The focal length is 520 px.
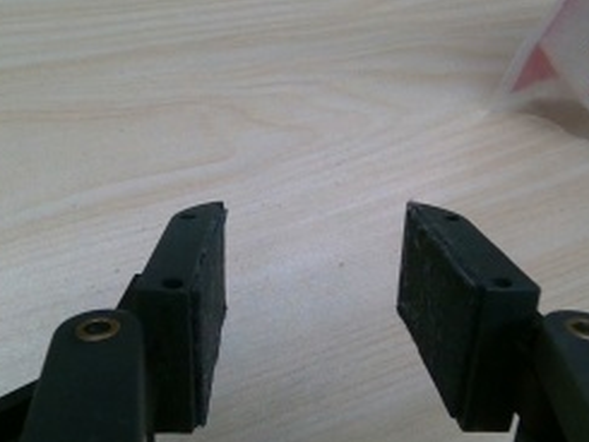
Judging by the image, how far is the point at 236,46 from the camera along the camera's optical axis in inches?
8.11

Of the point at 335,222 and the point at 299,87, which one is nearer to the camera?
the point at 335,222

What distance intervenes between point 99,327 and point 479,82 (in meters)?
0.19

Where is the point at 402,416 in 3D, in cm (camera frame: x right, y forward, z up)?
(2.8, 13.5, -5.1)

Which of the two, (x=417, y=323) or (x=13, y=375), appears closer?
(x=417, y=323)

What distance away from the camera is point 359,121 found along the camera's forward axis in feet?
0.63

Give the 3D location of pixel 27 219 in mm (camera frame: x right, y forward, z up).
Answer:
(-78, 150, 0)

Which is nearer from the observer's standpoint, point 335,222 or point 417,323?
point 417,323

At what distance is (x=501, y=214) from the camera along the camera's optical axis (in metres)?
0.18

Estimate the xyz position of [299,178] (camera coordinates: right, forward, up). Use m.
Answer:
(0.001, 0.174, 0.014)

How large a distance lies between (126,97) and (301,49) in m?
0.07

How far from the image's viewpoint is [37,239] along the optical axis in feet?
0.48

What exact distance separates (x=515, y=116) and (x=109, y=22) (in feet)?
0.53

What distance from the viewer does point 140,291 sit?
77 millimetres

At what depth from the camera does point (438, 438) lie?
0.436ft

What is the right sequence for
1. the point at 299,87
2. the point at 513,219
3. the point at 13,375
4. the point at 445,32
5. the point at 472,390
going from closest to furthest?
the point at 472,390, the point at 13,375, the point at 513,219, the point at 299,87, the point at 445,32

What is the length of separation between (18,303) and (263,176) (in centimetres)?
8.2

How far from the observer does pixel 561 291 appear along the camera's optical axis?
6.47 inches

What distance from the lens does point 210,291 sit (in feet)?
0.30

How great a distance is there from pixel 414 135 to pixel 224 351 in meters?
0.11

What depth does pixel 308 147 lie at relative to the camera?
0.18 m

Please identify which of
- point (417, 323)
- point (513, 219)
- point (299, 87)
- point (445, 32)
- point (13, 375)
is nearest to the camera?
point (417, 323)

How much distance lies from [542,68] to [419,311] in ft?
0.43
